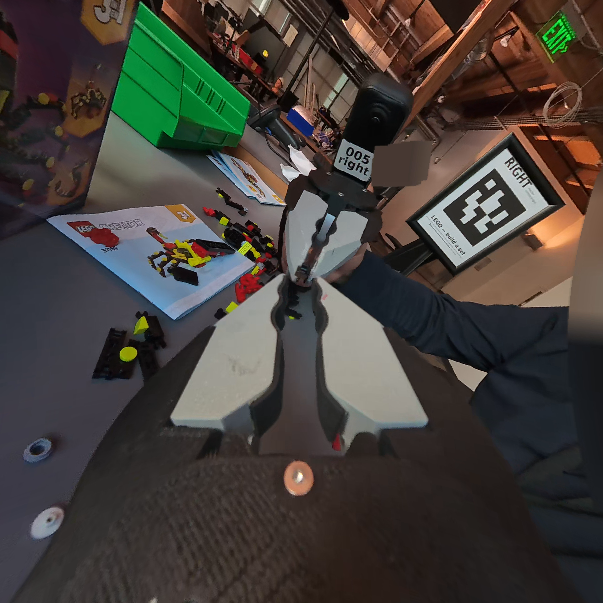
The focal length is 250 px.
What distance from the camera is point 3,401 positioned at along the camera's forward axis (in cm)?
10.2

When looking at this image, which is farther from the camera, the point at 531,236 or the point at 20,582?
the point at 531,236

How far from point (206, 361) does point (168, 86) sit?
1.196ft

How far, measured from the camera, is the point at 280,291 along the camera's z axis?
4.54 inches

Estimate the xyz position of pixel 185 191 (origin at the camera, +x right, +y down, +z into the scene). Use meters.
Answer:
(-0.141, -0.134, 0.309)

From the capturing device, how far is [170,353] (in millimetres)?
161

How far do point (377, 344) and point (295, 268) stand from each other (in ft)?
0.300

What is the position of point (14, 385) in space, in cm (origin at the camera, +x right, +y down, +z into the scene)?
(-12.2, 3.5, 10.7)

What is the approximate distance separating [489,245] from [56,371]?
37.62 inches

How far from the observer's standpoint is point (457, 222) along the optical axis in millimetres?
755

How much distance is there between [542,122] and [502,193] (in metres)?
4.368

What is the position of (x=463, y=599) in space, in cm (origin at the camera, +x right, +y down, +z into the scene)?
(2.4, 4.4, 3.7)

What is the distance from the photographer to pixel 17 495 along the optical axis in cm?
9.0

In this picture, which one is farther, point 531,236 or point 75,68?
point 531,236

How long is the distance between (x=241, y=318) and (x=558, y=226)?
6.453 m

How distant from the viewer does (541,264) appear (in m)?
4.329

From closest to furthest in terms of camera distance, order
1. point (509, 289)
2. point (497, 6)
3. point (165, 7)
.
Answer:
point (165, 7)
point (497, 6)
point (509, 289)

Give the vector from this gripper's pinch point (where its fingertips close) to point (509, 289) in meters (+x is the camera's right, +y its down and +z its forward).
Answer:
(3.761, -0.198, 4.420)

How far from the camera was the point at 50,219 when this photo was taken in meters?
0.164

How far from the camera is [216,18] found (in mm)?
2972

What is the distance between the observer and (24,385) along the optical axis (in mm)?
109

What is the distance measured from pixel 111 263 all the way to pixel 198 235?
0.345 feet

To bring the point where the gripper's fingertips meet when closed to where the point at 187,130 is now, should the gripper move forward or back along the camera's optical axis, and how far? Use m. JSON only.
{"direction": "forward", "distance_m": 0.186}

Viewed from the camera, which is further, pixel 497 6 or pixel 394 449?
pixel 497 6

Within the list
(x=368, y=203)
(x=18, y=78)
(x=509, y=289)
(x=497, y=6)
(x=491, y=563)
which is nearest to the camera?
(x=491, y=563)

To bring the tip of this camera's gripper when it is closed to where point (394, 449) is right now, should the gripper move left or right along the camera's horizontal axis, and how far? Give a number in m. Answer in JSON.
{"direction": "right", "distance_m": 0.022}

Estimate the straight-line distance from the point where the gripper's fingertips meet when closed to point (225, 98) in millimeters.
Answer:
488
